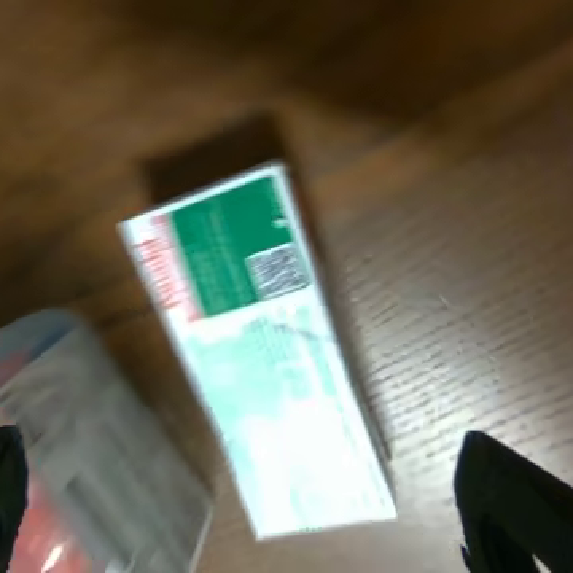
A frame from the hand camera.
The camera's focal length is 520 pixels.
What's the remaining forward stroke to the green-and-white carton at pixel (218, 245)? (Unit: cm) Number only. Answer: 8.0
